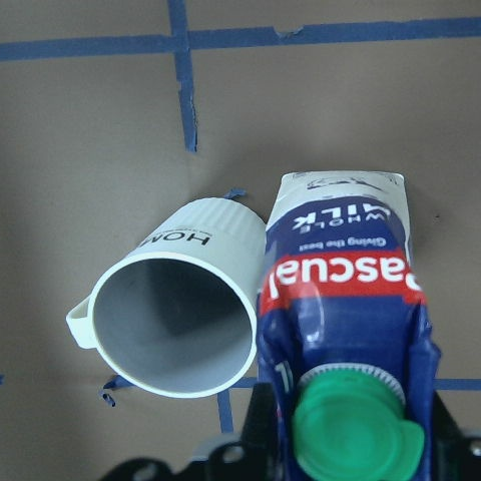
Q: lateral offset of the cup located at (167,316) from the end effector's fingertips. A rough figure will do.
Measured left/right from the fingertips, the cup located at (167,316) sits 10 centimeters left.
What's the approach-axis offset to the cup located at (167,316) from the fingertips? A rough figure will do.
Moving straight along its axis, the tool tip reaches the level of the cup located at (167,316) after 12 centimeters.
